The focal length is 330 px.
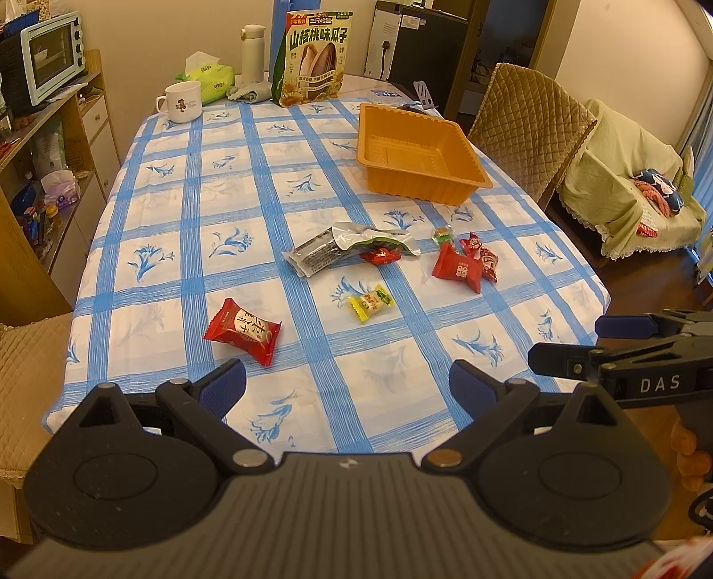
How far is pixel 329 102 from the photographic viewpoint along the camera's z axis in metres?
0.601

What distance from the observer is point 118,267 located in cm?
28.0

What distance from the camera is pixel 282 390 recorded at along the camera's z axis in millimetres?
236

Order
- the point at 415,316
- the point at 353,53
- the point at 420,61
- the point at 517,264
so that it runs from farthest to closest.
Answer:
the point at 353,53, the point at 420,61, the point at 517,264, the point at 415,316

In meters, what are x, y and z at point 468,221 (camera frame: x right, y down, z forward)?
(0.156, -0.079, 0.407)

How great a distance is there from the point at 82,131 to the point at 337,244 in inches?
41.75

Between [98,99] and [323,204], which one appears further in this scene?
[98,99]

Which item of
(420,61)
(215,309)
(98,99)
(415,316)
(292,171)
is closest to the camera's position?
(215,309)

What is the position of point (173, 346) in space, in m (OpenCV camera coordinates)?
(-0.143, 0.053, 0.242)

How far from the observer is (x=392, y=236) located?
1.141 feet

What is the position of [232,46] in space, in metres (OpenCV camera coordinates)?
(-0.489, -0.995, 1.086)

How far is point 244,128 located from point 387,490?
0.555 meters

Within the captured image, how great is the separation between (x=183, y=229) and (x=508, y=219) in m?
0.419

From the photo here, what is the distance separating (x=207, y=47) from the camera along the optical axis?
41.68 inches

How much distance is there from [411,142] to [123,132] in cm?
122.4

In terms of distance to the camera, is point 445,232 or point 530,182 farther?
point 530,182

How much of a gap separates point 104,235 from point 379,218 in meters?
0.324

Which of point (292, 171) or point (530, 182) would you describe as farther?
point (530, 182)

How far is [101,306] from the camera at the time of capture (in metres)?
0.250

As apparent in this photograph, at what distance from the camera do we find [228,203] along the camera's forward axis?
360mm

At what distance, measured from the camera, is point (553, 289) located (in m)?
0.355

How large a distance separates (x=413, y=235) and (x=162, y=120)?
0.497 metres

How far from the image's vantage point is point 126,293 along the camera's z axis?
0.264 meters
